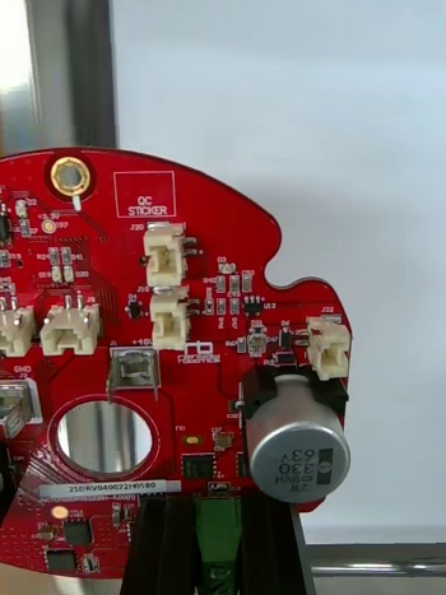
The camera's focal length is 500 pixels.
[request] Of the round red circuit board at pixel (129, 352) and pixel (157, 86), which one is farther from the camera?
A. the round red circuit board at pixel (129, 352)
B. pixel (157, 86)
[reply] B
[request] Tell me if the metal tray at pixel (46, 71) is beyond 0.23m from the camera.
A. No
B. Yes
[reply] A
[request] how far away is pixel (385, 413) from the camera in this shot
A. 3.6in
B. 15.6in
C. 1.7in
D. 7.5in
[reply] D
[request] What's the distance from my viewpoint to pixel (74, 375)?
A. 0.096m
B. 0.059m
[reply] A
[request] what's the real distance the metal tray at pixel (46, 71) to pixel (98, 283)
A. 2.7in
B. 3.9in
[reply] A
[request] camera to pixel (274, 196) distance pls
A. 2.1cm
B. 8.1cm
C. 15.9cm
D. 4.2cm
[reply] C
